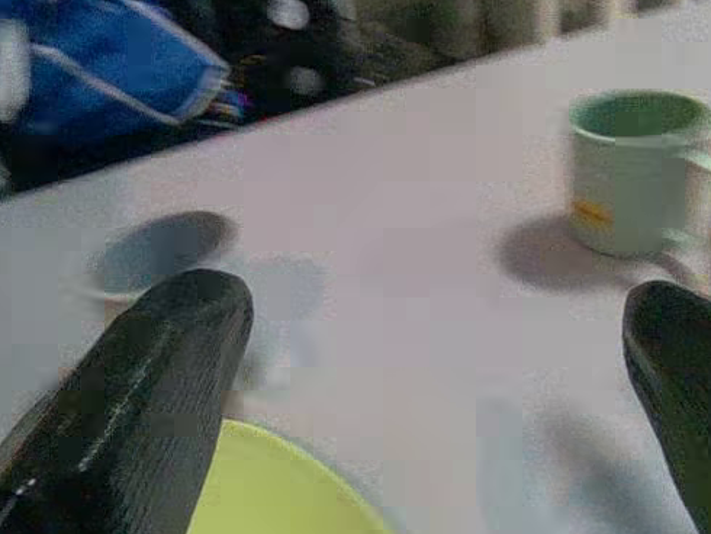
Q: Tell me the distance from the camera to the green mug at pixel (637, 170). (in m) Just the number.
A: 0.306
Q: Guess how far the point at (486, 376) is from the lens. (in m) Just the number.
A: 0.291
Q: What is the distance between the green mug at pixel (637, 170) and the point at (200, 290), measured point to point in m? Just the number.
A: 0.284
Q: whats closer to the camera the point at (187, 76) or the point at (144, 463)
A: point at (144, 463)
